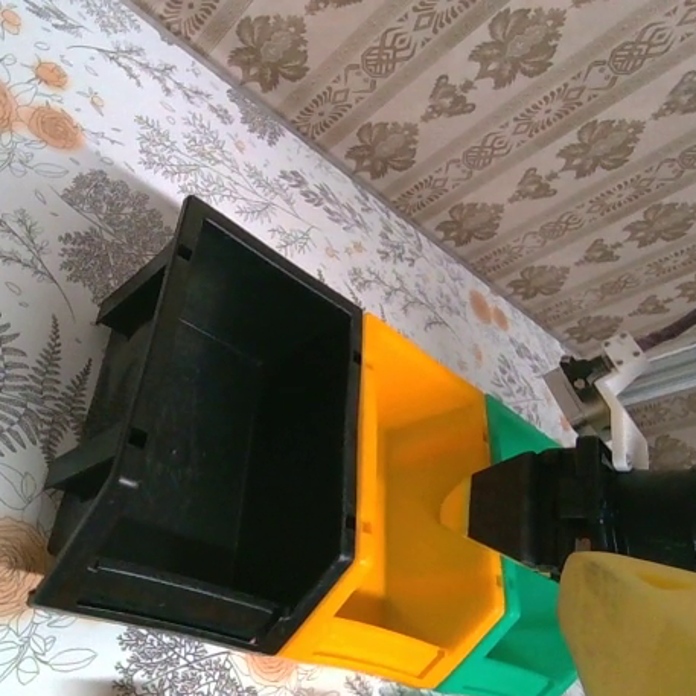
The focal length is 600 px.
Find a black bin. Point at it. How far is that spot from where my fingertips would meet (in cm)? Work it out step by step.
Where the fingertips would meet: pixel (272, 583), depth ≈ 9.4 cm
Black bin: pixel (203, 526), depth ≈ 31.0 cm
Ahead = object depth - fingertip depth = 31.0 - 9.4 = 21.6 cm
Right of the fingertips ≈ -3.2 cm
Down from the fingertips ≈ 4.9 cm
Total distance = sqrt(ahead^2 + right^2 + down^2) = sqrt(21.6^2 + (-3.2)^2 + 4.9^2) = 22.4 cm
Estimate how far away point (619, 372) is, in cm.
32.7
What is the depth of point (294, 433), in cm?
32.3
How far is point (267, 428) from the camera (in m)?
0.345
